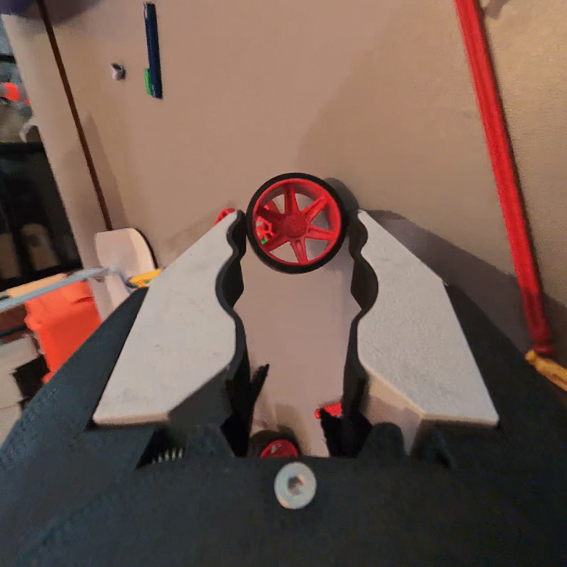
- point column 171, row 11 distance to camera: 19.1 centimeters
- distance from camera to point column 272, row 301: 22.1 centimeters
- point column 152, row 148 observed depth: 26.4 centimeters
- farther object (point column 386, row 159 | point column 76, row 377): point column 386, row 159
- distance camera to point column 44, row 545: 4.9 centimeters
